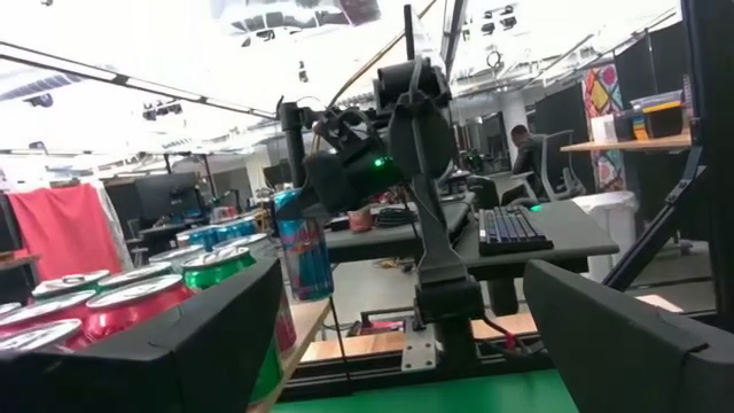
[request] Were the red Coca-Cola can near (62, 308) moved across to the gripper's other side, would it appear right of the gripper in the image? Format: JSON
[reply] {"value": "yes"}
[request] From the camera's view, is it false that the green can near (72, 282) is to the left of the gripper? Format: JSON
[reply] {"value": "no"}
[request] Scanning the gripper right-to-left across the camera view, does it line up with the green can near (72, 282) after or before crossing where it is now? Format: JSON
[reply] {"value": "after"}
